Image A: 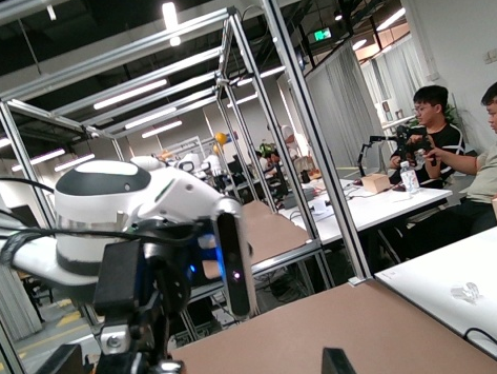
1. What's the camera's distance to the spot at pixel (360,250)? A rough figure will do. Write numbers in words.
four feet
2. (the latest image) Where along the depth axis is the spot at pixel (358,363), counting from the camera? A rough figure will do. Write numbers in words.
three feet
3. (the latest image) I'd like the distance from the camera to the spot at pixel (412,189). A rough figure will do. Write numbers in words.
seven feet
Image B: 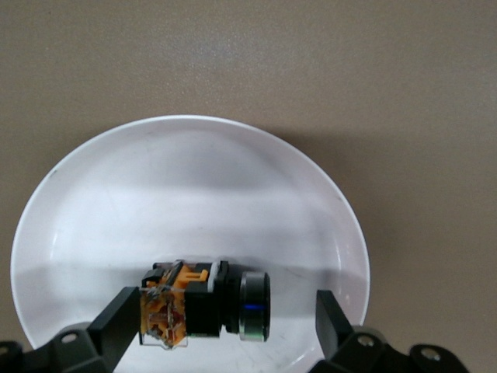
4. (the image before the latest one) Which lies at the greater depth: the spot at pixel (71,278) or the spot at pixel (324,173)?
the spot at pixel (324,173)
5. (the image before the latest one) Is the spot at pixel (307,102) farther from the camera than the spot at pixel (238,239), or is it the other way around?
the spot at pixel (307,102)
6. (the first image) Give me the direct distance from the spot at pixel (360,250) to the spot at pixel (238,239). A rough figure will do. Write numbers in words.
three feet
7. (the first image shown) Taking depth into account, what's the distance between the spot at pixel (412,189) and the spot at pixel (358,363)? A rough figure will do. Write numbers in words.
five feet
